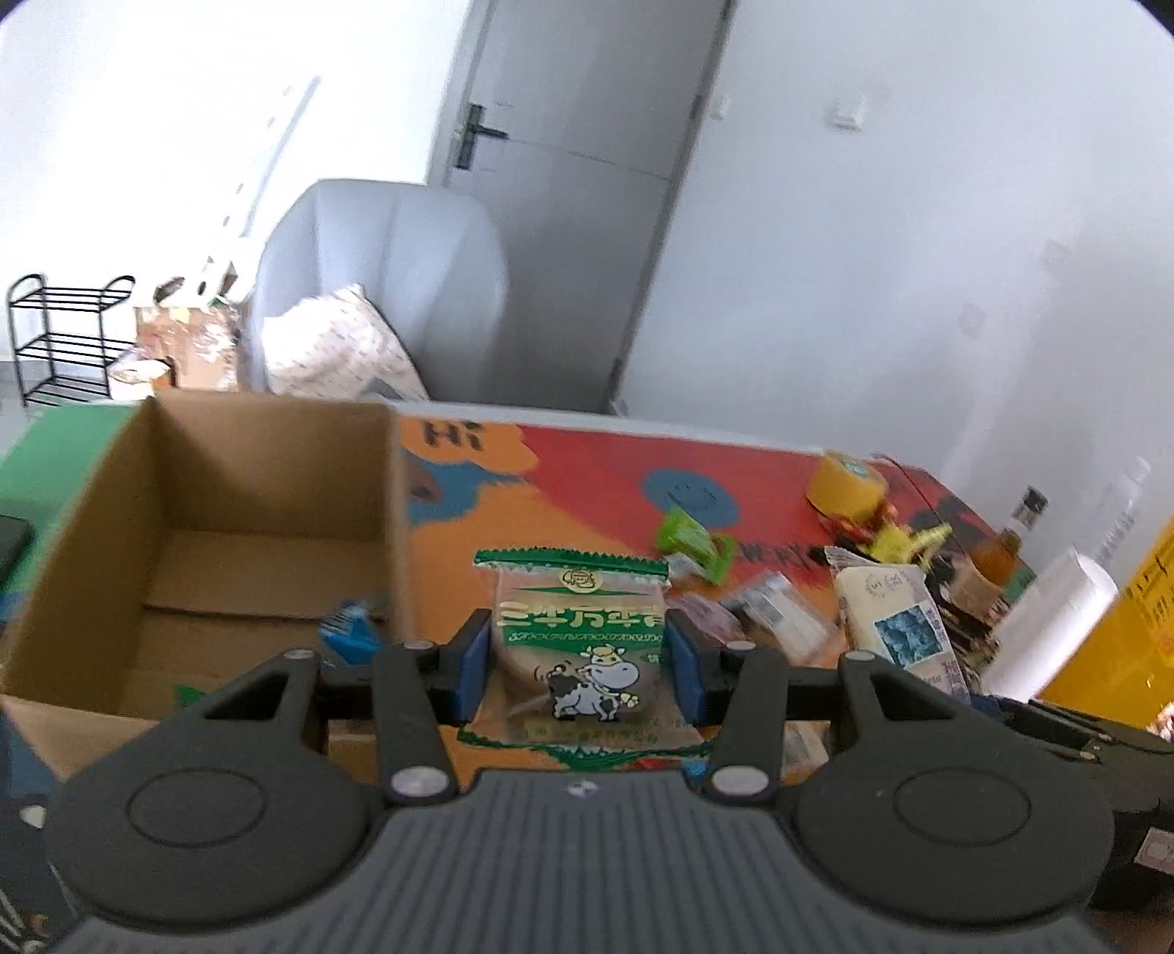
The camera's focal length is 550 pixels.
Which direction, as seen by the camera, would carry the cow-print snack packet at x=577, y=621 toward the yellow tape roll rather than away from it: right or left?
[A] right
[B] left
A
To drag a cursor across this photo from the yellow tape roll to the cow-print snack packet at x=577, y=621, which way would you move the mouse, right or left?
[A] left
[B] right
A
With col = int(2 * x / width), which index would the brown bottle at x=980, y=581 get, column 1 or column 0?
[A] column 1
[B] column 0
A
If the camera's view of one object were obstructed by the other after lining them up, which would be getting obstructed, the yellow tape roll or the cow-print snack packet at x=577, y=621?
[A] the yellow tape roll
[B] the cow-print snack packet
A
